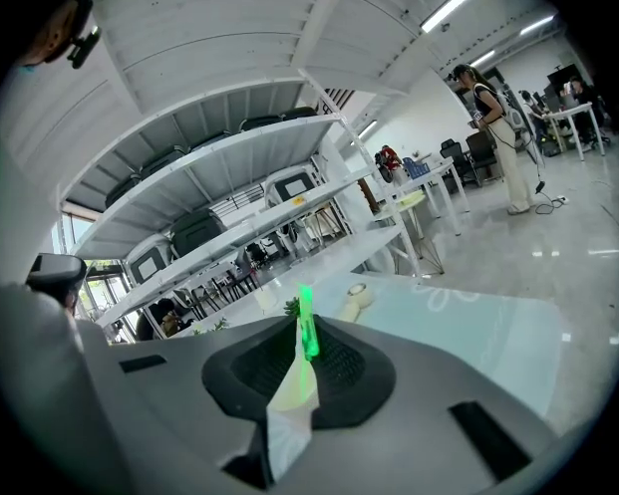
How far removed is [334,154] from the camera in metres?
1.282

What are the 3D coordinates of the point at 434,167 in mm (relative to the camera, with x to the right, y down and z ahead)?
(1676, -1051, 1529)

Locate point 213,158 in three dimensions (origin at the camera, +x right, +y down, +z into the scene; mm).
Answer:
(-497, -458, 629)

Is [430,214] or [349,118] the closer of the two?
[430,214]

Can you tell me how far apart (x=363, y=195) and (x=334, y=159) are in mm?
447

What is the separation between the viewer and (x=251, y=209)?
5217 millimetres

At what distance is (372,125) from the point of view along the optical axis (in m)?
3.458

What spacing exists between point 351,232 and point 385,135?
4274mm

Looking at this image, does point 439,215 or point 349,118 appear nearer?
point 439,215

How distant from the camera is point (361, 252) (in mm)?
824

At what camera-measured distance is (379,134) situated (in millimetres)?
3721

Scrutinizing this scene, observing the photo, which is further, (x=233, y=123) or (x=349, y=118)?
(x=349, y=118)

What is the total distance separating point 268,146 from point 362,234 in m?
0.955

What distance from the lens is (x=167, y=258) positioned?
0.611m

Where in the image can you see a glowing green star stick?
[306, 324]

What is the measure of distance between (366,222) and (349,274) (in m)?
0.972

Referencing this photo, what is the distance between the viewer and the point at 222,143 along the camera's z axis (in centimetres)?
56.2

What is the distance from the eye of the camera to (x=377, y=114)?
10.866 ft
